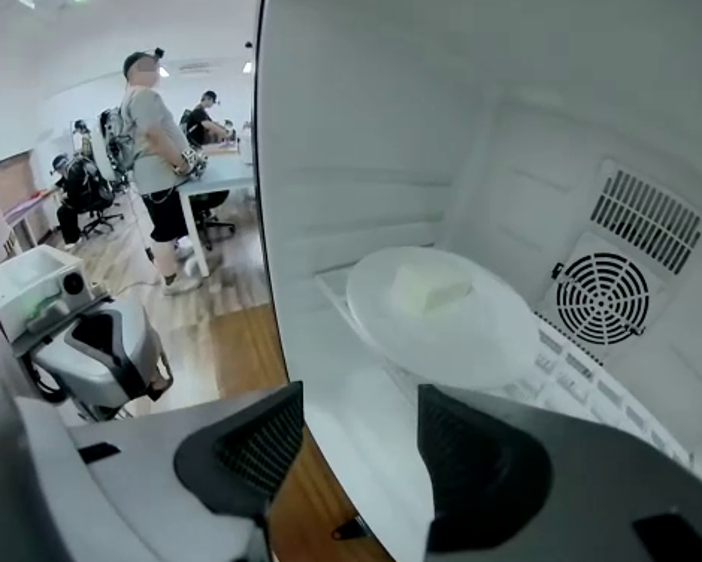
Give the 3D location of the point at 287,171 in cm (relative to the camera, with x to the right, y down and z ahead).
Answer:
(-4.1, -7.0, 13.4)

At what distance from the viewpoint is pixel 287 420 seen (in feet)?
0.269

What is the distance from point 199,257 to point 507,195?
2084mm

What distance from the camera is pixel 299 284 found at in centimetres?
19.7

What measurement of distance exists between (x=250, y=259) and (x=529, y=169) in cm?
204.0

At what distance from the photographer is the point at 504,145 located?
16.7 centimetres

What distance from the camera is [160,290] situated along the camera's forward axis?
1.526m

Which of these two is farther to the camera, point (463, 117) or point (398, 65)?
point (463, 117)

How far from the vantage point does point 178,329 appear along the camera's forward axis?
1328 millimetres

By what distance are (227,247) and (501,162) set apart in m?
2.227

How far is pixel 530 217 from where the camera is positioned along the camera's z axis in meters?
0.171

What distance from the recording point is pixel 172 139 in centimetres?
105.3

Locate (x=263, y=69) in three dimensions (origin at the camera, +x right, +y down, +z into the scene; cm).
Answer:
(-4.8, -11.3, 8.9)

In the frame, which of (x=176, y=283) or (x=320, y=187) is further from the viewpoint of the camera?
(x=176, y=283)

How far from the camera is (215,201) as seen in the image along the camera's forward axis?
1901 millimetres

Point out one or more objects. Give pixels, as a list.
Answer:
- white plate [453,331]
- pale block [427,289]
- slotted shelf [578,368]

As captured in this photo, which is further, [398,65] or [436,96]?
[436,96]

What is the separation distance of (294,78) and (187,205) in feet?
5.924
